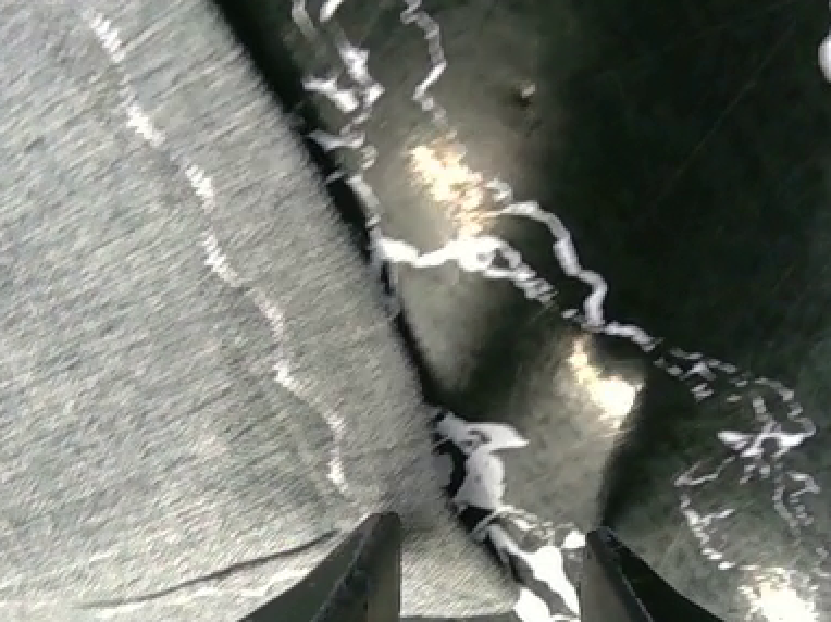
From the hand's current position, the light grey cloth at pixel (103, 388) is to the left.
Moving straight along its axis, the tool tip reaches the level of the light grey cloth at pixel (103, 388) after 2.7 cm.
